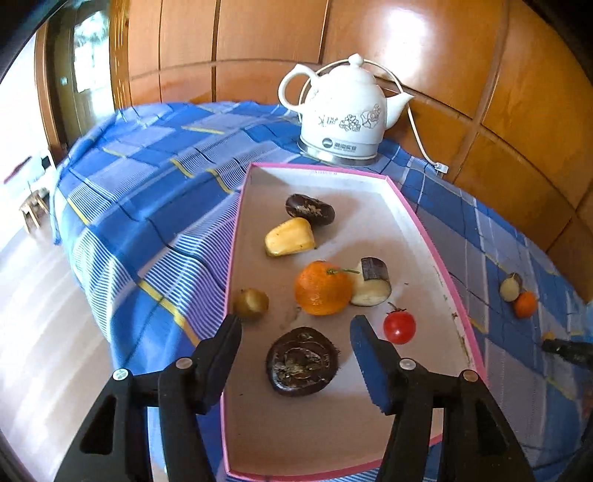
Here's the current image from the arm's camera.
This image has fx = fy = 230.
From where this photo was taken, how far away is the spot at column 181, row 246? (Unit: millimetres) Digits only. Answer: 201
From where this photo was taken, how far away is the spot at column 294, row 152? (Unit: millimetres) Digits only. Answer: 362
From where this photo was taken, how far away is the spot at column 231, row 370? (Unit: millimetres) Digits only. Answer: 137
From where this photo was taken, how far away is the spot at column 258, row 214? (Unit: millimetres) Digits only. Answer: 240
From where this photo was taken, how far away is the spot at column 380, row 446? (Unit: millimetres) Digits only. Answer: 108
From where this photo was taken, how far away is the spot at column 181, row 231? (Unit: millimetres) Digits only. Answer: 216
